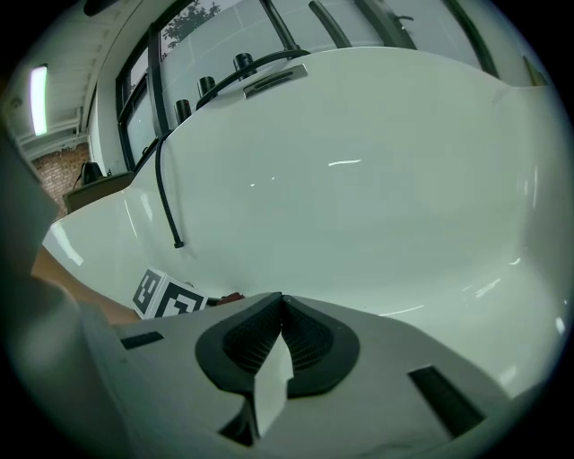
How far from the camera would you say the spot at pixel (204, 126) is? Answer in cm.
20.7 cm
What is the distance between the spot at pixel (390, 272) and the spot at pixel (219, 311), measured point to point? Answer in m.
0.241 m
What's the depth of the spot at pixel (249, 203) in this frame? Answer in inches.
8.6 in
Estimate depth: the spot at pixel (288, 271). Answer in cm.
23.2 cm
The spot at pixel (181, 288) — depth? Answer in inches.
5.6 in
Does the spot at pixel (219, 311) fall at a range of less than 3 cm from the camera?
no
